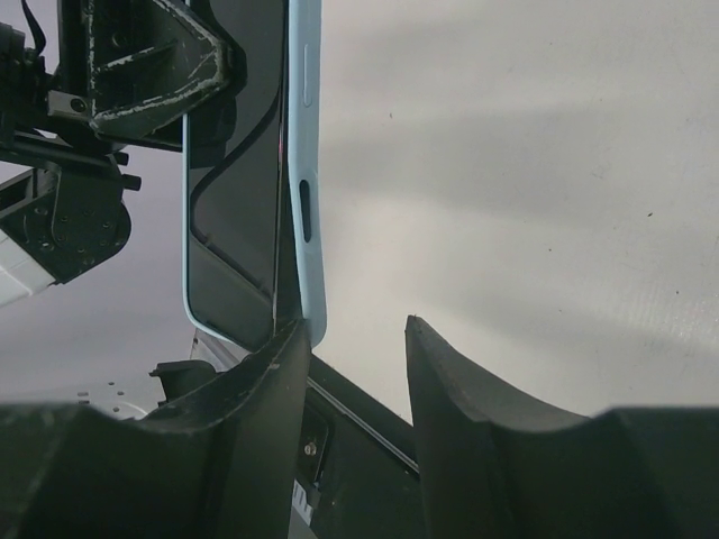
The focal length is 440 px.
Which is the more faraway one, the spot at pixel (118, 359) or the spot at pixel (273, 496)? Format: JSON
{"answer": "spot at pixel (118, 359)"}
Could you check if the spot at pixel (645, 48) is closer to the camera than 40 centimeters? Format: JSON
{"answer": true}
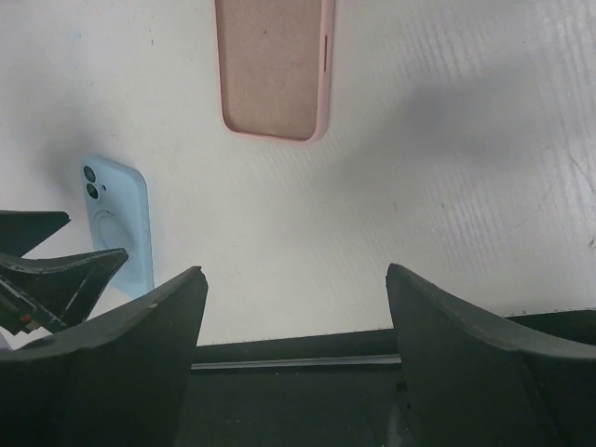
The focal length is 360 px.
Which is the more faraway one, the spot at pixel (121, 230) or the spot at pixel (337, 315)? Format: JSON
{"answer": "spot at pixel (121, 230)"}
Could you check if the spot at pixel (322, 157) is closer to the camera than 50 centimeters? Format: JSON
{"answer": true}
